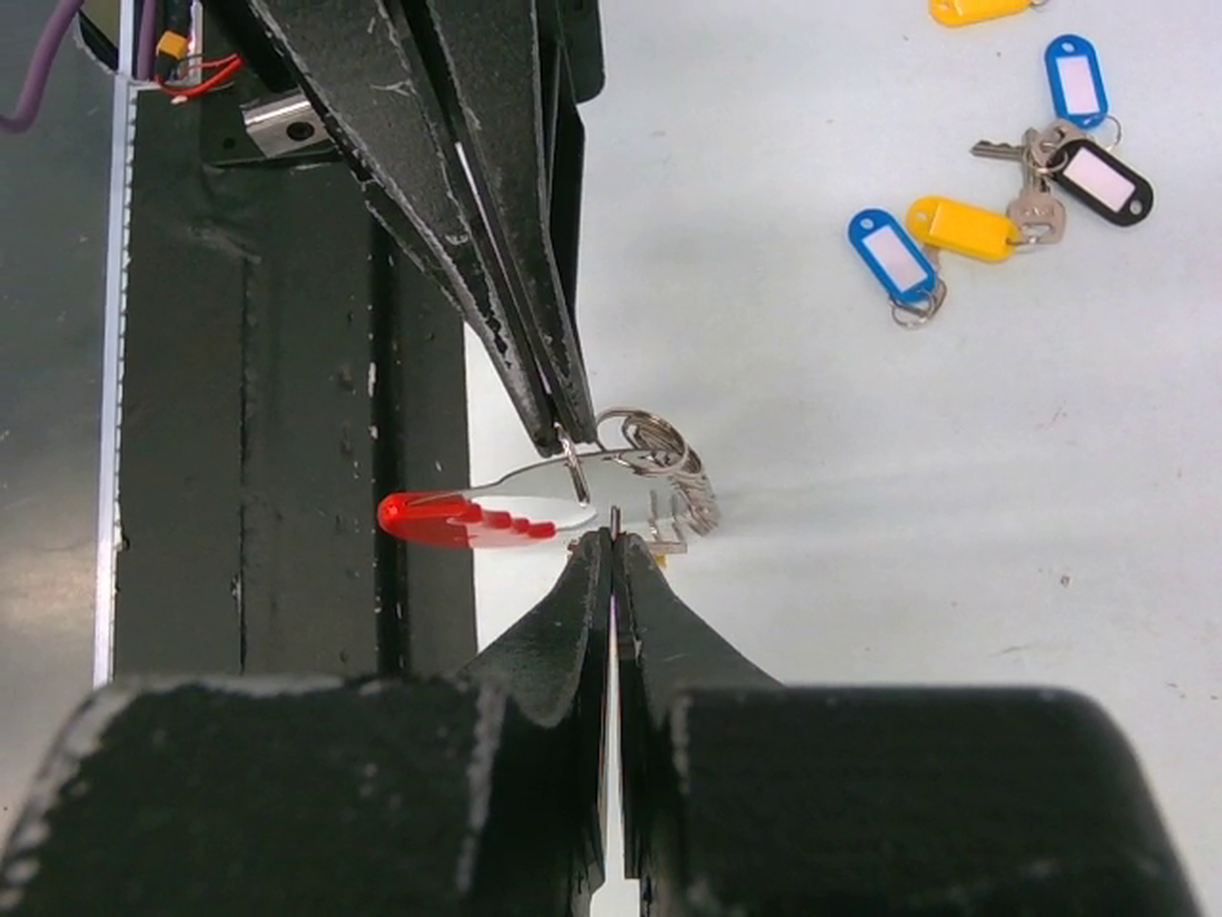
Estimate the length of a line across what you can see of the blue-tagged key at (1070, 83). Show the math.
True size ≈ 2.3 cm
Endpoints: (1050, 88), (1100, 76)
Size in the image = √((1100 − 1050)² + (88 − 76)²) = 51 px
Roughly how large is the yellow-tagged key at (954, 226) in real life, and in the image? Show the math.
True size ≈ 4.9 cm
Endpoints: (908, 215), (1019, 242)
Size in the image = √((1019 − 908)² + (242 − 215)²) = 114 px
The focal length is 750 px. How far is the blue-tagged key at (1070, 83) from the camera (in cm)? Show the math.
Distance = focal length × true size / size in the image = 750 × 2.3 / 51 = 33.8 cm
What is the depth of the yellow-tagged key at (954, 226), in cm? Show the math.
Distance = focal length × true size / size in the image = 750 × 4.9 / 114 = 32.2 cm
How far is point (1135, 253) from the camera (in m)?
0.33
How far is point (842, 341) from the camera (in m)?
0.33
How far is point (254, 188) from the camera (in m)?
0.35
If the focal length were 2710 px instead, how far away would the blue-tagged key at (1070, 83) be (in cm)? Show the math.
Distance = focal length × true size / size in the image = 2710 × 2.3 / 51 = 122.2 cm
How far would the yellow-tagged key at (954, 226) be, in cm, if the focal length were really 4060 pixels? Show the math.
Distance = focal length × true size / size in the image = 4060 × 4.9 / 114 = 174.5 cm
